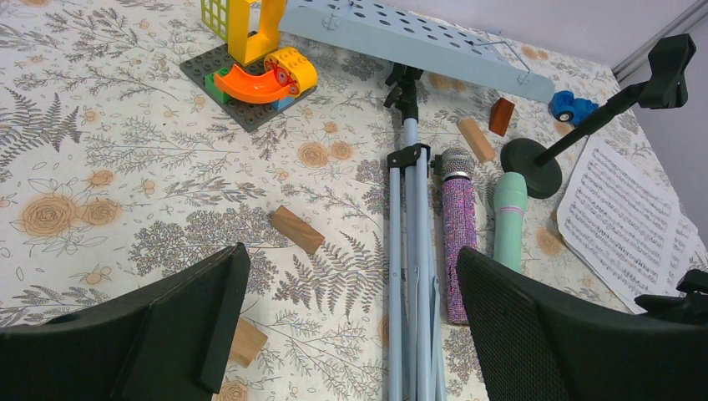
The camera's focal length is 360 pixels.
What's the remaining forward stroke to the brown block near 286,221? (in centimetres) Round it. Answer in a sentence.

To be level with the brown block near 286,221, the gripper must still advance 15cm.

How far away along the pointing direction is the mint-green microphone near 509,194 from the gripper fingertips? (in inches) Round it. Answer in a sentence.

Along the gripper's pointing direction, the mint-green microphone near 509,194 lies ahead of the fingertips by 10in.

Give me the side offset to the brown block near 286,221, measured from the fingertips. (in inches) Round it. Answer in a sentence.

To line the gripper up with the brown block near 286,221, it needs to move 3in to the left.

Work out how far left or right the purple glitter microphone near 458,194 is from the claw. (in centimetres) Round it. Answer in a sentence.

The lateral shift required before the jaws line up with the purple glitter microphone near 458,194 is 13cm to the right.

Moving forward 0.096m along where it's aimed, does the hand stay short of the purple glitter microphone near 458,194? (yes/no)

Yes.

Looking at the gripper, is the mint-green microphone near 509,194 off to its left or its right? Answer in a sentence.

In the photo, the mint-green microphone near 509,194 is found to the right of the gripper.

